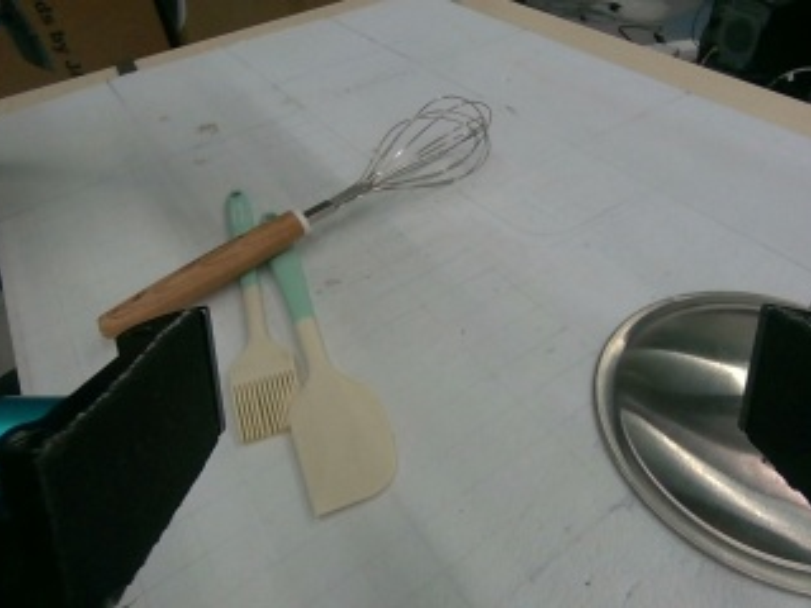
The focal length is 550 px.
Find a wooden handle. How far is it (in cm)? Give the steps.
Location: (254, 247)
Opposite edges: (102, 334), (302, 219)
Apparent span = √((302 - 102)² + (334 - 219)²) = 231 px
Real span ≈ 12.2 cm
Distance from the camera = focal length · real span / apparent span = 550 · 12.2 / 231 = 29.0 cm
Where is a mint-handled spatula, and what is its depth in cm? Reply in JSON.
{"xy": [340, 424], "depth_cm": 24.7}
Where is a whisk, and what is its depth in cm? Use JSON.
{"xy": [434, 148], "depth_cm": 41.5}
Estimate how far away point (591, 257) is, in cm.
31.5
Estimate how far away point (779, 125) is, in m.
0.41
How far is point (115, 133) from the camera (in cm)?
47.1
